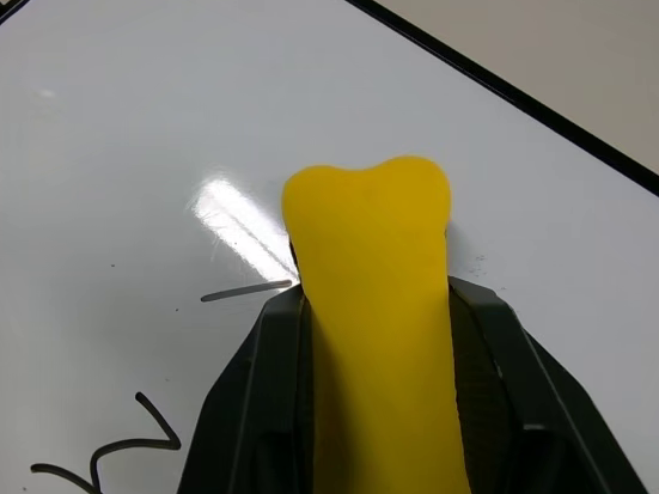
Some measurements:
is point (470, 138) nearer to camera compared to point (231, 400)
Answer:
Nope.
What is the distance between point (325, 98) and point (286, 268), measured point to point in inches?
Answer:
Approximately 1.9 in.
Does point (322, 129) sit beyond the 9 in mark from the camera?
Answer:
Nope.
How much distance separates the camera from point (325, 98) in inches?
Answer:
Approximately 5.1 in.
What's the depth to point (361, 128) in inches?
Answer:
Approximately 5.0 in.
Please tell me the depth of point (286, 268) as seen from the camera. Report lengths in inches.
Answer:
Approximately 4.7 in.
